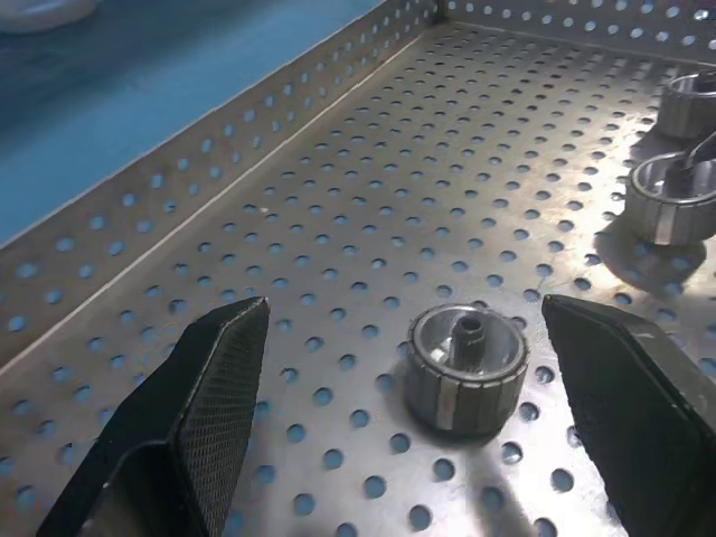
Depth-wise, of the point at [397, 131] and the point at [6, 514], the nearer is the point at [6, 514].
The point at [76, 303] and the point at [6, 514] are 3.0 inches apart.
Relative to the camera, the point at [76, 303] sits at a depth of 7.0 inches.
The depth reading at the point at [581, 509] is 4.7 inches.
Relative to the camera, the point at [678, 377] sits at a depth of 2.6 inches.
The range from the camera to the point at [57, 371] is 6.3 inches.
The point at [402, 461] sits 5.1 inches from the camera.
